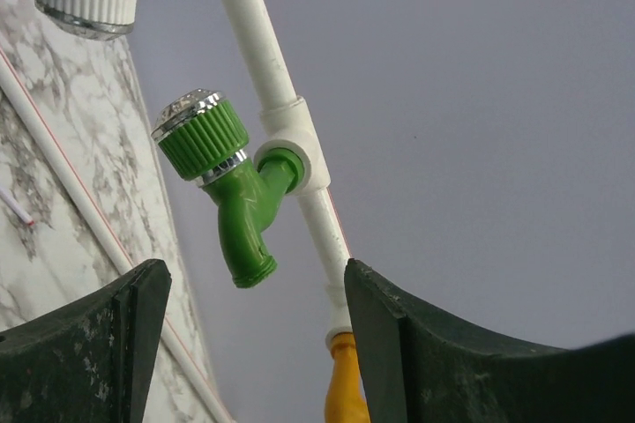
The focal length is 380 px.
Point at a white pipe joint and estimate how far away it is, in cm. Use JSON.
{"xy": [286, 121], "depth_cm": 24.6}
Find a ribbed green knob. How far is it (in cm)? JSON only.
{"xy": [199, 134], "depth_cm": 15.7}
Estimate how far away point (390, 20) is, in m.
0.630
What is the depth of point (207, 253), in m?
0.781
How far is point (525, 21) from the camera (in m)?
0.558
